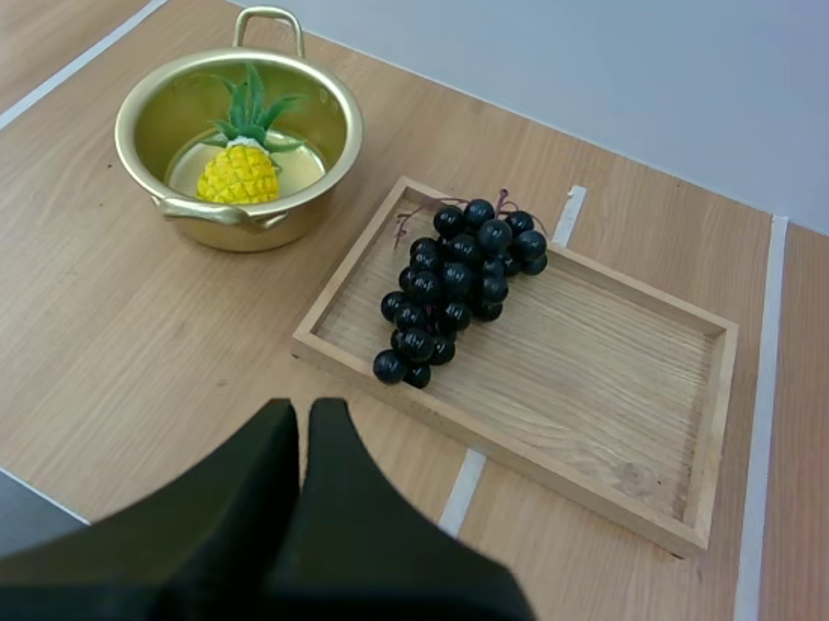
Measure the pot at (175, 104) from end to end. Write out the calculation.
Actual size ≈ 15.9 cm
Endpoints: (184, 57), (310, 229)
Size in the image = √((310 − 184)² + (229 − 57)²) = 213 px
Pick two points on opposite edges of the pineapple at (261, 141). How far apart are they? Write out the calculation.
Actual size ≈ 5.9 cm
Endpoints: (217, 129), (292, 150)
Size in the image = √((292 − 217)² + (150 − 129)²) = 78 px
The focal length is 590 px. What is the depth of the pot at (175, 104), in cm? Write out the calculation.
Distance = focal length × actual size / size in the image = 590 × 15.9 / 213 = 44.0 cm
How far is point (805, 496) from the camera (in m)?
0.360
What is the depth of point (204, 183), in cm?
39.9
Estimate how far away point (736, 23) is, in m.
0.404
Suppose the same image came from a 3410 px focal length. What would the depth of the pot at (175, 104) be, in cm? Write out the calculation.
Distance = focal length × actual size / size in the image = 3410 × 15.9 / 213 = 254.5 cm
